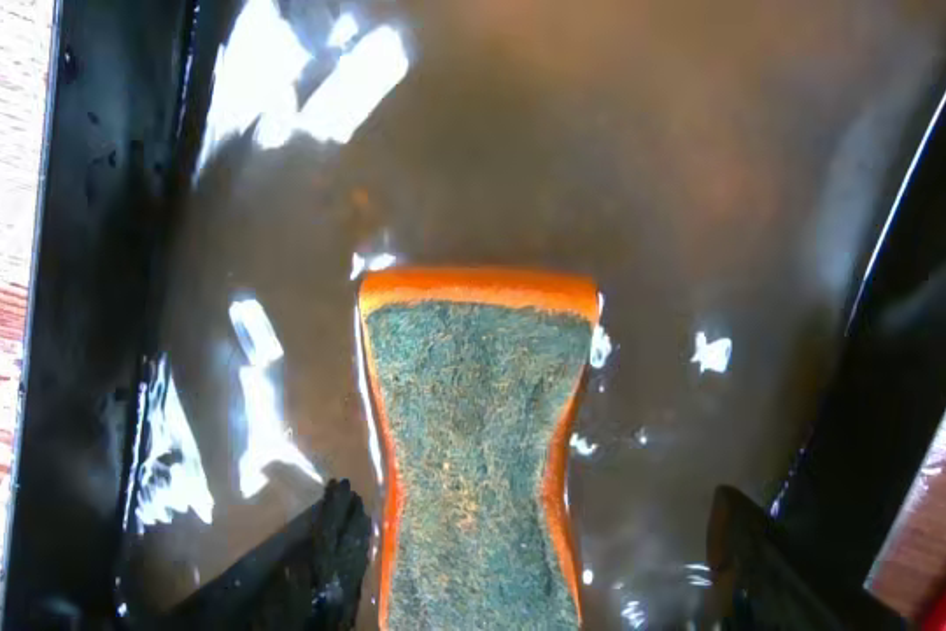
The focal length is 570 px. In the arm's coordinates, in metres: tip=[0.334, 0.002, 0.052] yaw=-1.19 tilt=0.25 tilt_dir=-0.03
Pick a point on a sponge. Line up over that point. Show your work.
Sponge: at (475, 332)
Where the gripper would land: (511, 393)
Gap right in the picture ≈ -0.009 m
Gap up in the picture ≈ 0.025 m
Picture right, in the arm's axes = (cos(yaw), sin(yaw)) = (cos(-1.19), sin(-1.19)) = (0.372, -0.928)
Picture up, in the arm's axes = (-sin(yaw), cos(yaw)) = (0.928, 0.372)
Move = gap right · picture right + gap up · picture up = -0.009 · (0.372, -0.928) + 0.025 · (0.928, 0.372) = (0.020, 0.018) m
Target = tip + move = (0.334, 0.002) + (0.020, 0.018) = (0.354, 0.020) m
Distance to move = √(0.020² + 0.018²) = 0.027 m
Lined up before moving (within 0.02 m)? 0.027 ≥ 0.02, so no
